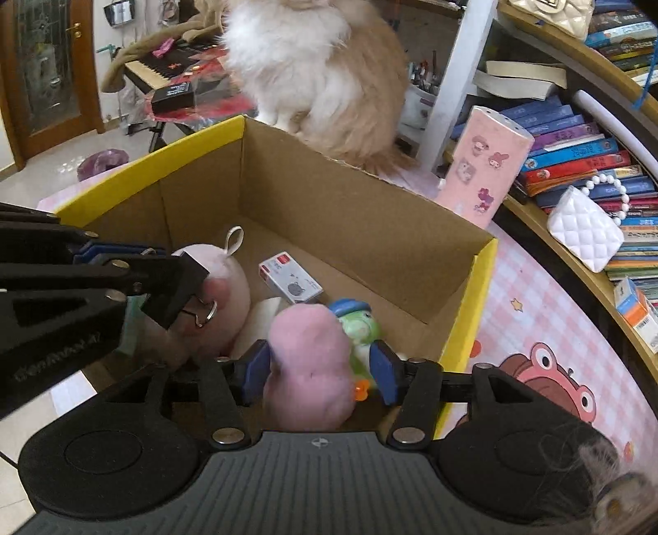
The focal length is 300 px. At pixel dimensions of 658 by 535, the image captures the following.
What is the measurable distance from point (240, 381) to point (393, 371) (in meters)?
0.05

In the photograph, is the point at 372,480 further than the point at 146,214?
No

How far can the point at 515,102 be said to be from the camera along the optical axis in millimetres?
381

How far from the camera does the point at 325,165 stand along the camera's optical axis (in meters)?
0.23

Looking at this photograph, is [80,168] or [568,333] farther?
[80,168]

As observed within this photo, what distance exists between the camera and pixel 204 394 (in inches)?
2.86

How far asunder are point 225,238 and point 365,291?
0.492 feet

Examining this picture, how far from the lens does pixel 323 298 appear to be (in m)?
0.28

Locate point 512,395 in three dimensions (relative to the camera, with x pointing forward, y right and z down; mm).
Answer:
(68, 55, 34)

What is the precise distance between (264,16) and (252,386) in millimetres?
410

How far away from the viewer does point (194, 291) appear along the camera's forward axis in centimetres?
15.3

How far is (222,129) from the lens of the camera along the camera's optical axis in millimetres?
233

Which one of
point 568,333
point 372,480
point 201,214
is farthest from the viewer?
point 568,333

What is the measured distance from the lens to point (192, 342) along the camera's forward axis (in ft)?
0.57

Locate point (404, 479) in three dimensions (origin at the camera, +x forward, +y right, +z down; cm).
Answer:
(4.4, 1.5, 3.6)

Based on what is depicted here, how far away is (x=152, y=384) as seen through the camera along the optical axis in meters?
0.07

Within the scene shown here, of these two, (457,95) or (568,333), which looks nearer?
(568,333)

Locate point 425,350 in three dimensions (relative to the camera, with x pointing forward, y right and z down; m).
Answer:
(0.203, 0.077, 0.055)

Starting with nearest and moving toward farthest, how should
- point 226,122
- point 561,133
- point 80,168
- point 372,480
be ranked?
point 372,480 < point 226,122 < point 561,133 < point 80,168

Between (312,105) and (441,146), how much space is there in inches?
9.14

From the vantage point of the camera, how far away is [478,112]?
0.29 metres

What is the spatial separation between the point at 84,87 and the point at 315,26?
7.917ft

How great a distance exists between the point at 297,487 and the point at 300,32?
0.42 meters
